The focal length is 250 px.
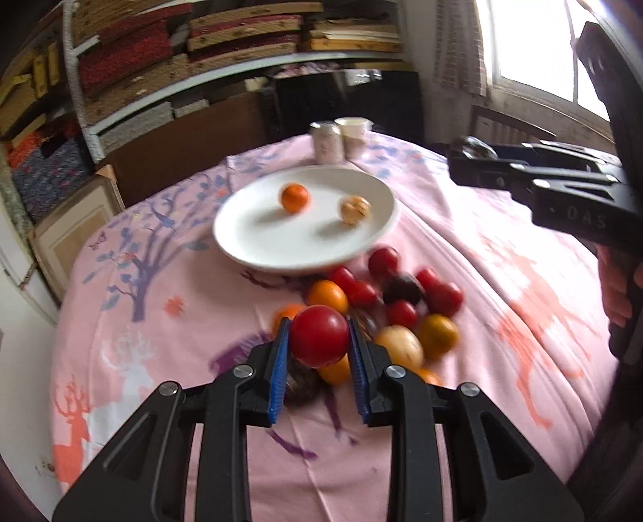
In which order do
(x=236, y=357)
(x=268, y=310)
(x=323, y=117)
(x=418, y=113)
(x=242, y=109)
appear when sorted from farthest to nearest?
(x=418, y=113)
(x=323, y=117)
(x=242, y=109)
(x=268, y=310)
(x=236, y=357)

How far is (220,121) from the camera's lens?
953 mm

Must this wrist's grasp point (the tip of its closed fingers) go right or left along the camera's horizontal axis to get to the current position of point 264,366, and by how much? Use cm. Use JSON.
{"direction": "left", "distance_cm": 1.9}

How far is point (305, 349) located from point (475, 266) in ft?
0.822

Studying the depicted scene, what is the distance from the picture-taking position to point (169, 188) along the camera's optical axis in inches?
20.73

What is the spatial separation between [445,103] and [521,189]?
1.639m

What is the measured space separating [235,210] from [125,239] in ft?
0.924

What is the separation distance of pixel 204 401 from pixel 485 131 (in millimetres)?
1142

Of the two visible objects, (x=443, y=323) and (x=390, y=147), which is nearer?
(x=443, y=323)

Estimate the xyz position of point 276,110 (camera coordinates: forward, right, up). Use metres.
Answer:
(1.033, -0.204, 0.759)

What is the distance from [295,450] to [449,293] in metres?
0.186

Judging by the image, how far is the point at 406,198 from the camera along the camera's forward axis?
37.5cm

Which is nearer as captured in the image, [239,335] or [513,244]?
[239,335]

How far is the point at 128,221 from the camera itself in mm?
447

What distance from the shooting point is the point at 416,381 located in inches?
2.77

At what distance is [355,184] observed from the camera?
38.8 centimetres

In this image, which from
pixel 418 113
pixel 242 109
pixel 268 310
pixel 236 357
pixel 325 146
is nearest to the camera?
pixel 236 357

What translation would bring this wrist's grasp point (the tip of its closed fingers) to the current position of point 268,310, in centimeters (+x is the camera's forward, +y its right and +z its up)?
(12.2, -5.2, -1.3)

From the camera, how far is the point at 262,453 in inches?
5.93

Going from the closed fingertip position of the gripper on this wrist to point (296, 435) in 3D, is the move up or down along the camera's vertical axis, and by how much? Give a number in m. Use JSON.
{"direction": "down", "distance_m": 0.101}

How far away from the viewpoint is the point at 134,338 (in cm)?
23.6

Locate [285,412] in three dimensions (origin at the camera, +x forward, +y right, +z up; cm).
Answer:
(17.7, -2.7, -12.2)

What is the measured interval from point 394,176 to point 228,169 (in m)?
0.378

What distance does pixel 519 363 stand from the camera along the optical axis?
0.526ft

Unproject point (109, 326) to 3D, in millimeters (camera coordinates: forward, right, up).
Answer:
(248, -295, -87)

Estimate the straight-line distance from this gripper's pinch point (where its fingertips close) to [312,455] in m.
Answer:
0.114

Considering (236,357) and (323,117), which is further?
(323,117)
